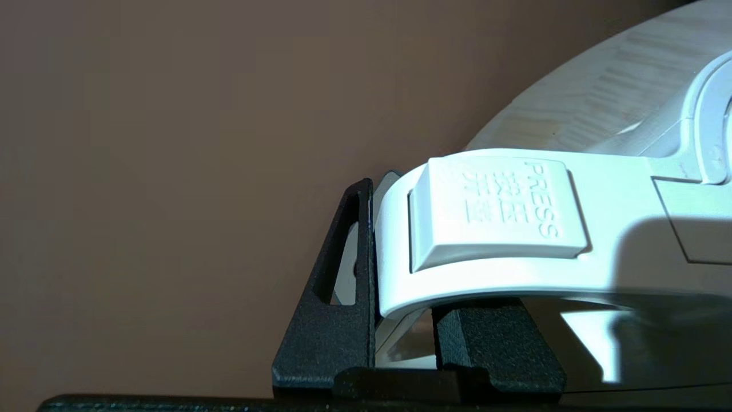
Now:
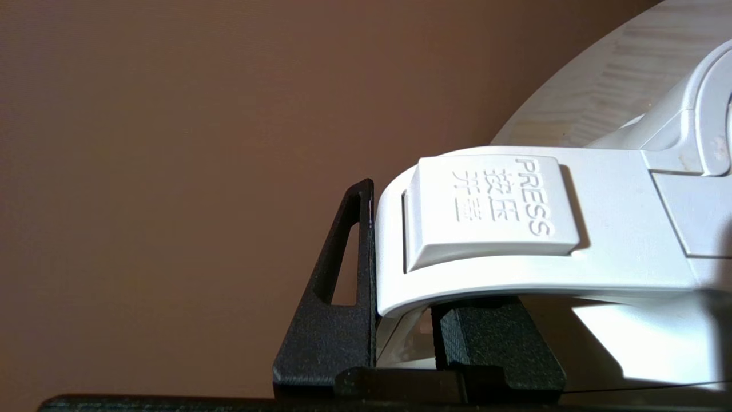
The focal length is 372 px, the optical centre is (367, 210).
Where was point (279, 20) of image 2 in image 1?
out of view
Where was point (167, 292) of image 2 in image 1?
[115, 253]
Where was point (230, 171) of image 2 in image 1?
[201, 127]
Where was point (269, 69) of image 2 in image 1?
[256, 19]
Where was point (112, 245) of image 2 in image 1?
[54, 193]
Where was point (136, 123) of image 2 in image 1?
[95, 57]
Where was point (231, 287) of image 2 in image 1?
[189, 255]
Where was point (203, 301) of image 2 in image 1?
[156, 267]
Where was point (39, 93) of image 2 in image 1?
out of view
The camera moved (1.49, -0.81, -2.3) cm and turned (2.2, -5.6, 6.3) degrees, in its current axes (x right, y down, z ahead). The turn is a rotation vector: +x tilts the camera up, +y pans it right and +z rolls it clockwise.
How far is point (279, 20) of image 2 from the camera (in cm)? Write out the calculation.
Same point in image 1: out of view, so can't triangulate
Estimated depth ≈ 38.3 cm
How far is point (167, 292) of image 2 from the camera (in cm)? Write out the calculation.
Same point in image 1: (115, 253)
Lens distortion: small
With the camera's turn undone = (115, 253) rotated by (-2.2, 5.6, -6.3) degrees = (170, 289)
Shift in x = 170 − 167 = 3 px, too small to triangulate
Estimated depth ≈ 42.0 cm
